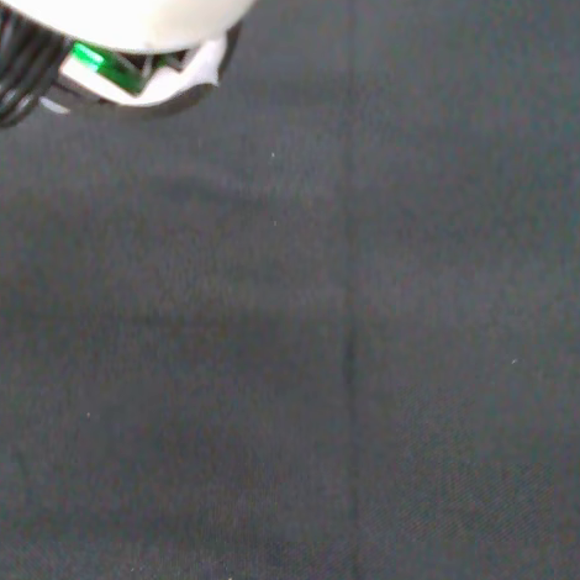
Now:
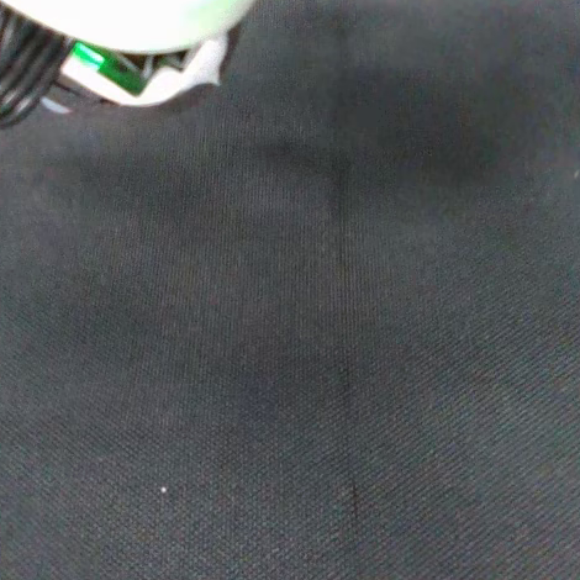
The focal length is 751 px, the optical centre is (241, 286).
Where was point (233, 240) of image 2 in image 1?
[273, 392]
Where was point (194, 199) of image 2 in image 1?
[244, 358]
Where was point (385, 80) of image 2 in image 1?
[381, 275]
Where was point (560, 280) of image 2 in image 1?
[497, 440]
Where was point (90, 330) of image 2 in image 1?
[172, 456]
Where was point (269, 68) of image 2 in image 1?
[298, 258]
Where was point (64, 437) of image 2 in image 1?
[156, 536]
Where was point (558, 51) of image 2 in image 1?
[503, 263]
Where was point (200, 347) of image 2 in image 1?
[250, 474]
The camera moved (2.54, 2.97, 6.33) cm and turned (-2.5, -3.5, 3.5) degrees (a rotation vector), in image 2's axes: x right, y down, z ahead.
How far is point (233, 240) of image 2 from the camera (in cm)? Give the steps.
Match in image 1: (273, 392)
Lens distortion: small
Without the rotation = (273, 392) rotated by (2.5, 3.5, -3.5) degrees = (324, 356)
Shift in y = 356 − 240 = 116 px
Pixels from centre = 356 − 286 = 70 px
Depth = (focal length × move down − pixels from centre × move ahead) / shift = (751 × 2.97 − 70 × 6.33) / 116 = (2230.47 − 443.1) / 116 = 1787.37 / 116 = 15.4 cm
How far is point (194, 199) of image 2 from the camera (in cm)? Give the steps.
Match in image 1: (244, 358)
Lens distortion: small
Without the rotation = (244, 358) rotated by (2.5, 3.5, -3.5) degrees = (293, 323)
Shift in y = 323 − 199 = 124 px
Pixels from centre = 323 − 286 = 37 px
Depth = (focal length × move down − pixels from centre × move ahead) / shift = (751 × 2.97 − 37 × 6.33) / 124 = (2230.47 − 234.21) / 124 = 1996.26 / 124 = 16.1 cm
